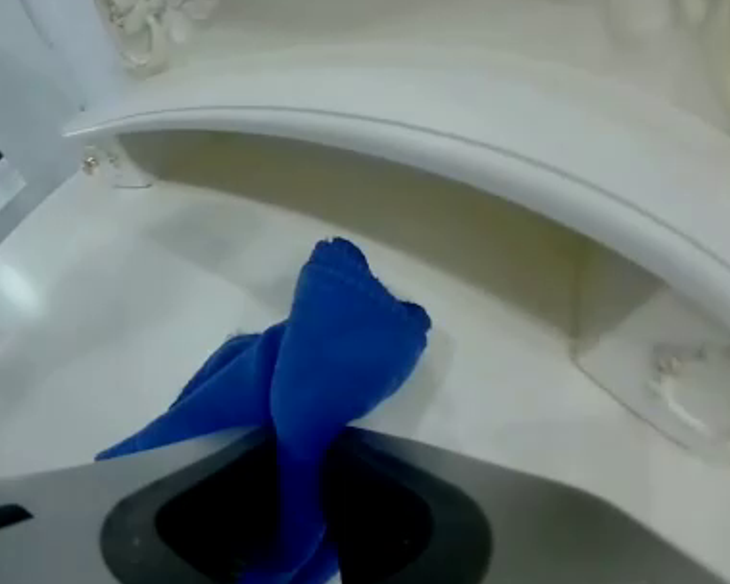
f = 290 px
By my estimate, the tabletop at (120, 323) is 156 mm from the camera.
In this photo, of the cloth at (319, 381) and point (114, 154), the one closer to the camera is the cloth at (319, 381).
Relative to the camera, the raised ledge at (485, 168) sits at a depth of 74 mm.
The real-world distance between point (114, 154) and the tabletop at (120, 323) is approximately 202 mm.
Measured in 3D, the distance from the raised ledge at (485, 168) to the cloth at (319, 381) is 82 mm.
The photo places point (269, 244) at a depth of 185 mm.
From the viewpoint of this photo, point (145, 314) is 160 mm away.
